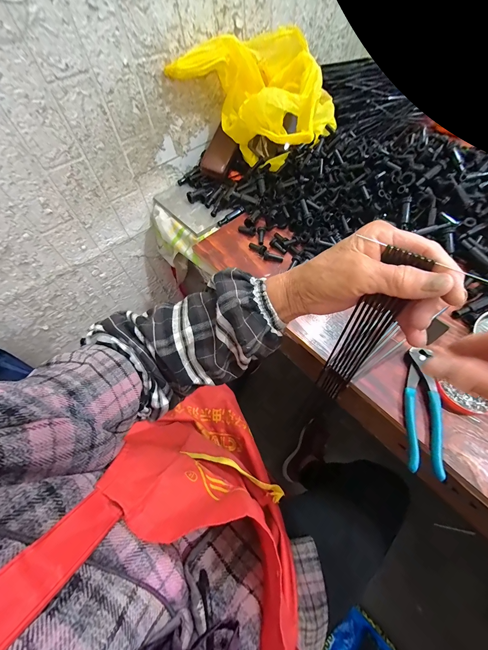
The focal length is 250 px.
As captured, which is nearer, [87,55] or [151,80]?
[87,55]

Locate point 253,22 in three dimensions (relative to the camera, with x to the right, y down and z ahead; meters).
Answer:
(0.021, -0.647, 0.524)

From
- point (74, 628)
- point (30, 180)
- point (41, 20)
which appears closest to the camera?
point (74, 628)

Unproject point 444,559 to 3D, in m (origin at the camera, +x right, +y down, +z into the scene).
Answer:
(0.649, 0.762, 0.796)

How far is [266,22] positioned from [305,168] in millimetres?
346

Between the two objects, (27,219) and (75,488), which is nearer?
(75,488)

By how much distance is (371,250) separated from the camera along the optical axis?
0.642ft

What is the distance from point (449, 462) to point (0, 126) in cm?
81.2

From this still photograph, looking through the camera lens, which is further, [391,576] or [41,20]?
[391,576]

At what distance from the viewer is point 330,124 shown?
0.55m

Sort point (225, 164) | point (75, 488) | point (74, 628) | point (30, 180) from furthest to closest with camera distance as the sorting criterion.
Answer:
point (225, 164) > point (30, 180) > point (75, 488) > point (74, 628)

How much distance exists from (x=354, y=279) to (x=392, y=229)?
0.166ft

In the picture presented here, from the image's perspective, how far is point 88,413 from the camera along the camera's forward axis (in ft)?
0.61

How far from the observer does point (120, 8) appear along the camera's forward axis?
0.38m

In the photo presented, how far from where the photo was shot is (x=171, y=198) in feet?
2.00

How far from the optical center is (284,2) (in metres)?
0.54

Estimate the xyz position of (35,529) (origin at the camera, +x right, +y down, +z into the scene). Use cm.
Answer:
(-10.5, 10.4, 12.4)

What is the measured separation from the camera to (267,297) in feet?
0.79

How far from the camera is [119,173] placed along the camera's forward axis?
54.1 centimetres

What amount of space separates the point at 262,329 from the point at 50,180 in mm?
538

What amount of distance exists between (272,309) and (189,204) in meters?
0.48

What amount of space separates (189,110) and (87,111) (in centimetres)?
21.4

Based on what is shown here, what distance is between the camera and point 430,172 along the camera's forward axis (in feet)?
1.50
